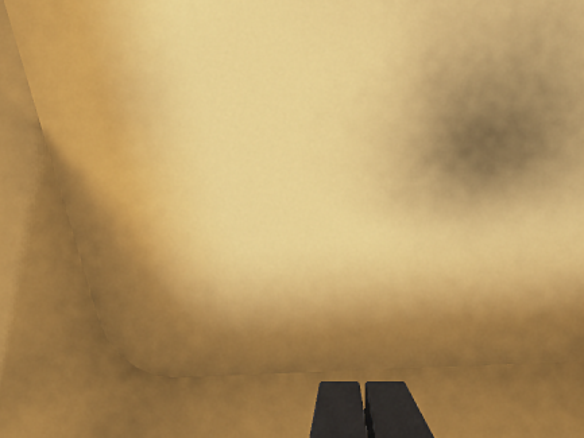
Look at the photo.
Where along the depth axis is the spot at pixel column 405, row 41, counting from the camera, in m?

Around 0.192 m.

Where along the depth axis is the bin at column 309, row 200, counting from the camera, in m?

Around 0.214 m.

Where along the depth axis is the spot at pixel column 91, row 283, counting from the camera, in m?

Around 0.248 m.

